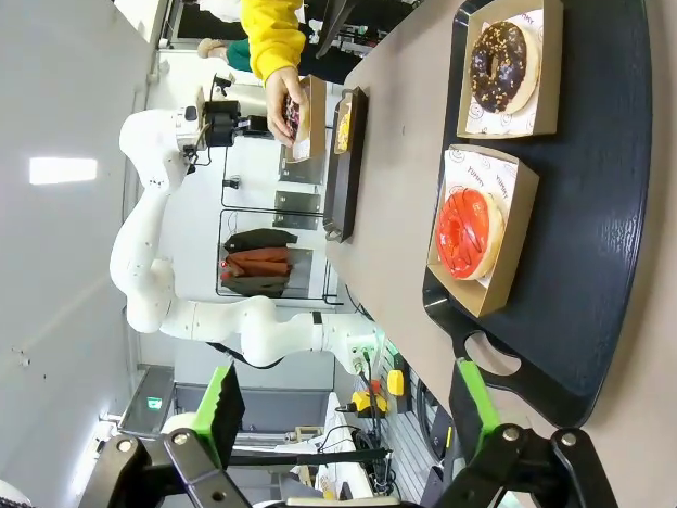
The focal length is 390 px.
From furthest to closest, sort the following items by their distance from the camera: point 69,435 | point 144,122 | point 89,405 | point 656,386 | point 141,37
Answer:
point 141,37
point 89,405
point 69,435
point 144,122
point 656,386

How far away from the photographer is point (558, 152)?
0.285 metres

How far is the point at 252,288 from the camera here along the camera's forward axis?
432.6 centimetres

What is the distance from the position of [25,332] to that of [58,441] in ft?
3.197

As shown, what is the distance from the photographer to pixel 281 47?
61.4 centimetres

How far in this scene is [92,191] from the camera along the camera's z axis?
2900mm

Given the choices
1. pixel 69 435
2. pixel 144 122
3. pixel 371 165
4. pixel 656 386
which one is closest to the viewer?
pixel 656 386

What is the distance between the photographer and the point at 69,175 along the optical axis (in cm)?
246.3

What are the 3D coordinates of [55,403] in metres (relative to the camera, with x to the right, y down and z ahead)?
(-2.164, 1.129, 2.296)

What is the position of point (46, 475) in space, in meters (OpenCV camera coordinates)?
(-2.157, 1.622, 1.966)

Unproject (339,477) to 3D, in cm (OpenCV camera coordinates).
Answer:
(0.3, 73.8, 115.9)

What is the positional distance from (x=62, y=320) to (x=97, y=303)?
0.656m

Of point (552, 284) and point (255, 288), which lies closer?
point (552, 284)

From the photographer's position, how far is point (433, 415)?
0.750 meters

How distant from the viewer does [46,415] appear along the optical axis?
83.63 inches

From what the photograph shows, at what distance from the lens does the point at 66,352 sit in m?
2.532

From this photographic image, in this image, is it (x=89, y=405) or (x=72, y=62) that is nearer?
(x=72, y=62)

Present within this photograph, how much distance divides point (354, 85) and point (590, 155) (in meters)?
0.901

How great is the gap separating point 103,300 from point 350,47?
3173 mm

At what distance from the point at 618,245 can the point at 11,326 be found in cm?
277.0

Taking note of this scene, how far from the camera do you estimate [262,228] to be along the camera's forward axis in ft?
13.888

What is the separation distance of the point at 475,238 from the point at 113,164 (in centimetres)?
375.6

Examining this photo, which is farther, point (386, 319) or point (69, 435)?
point (69, 435)
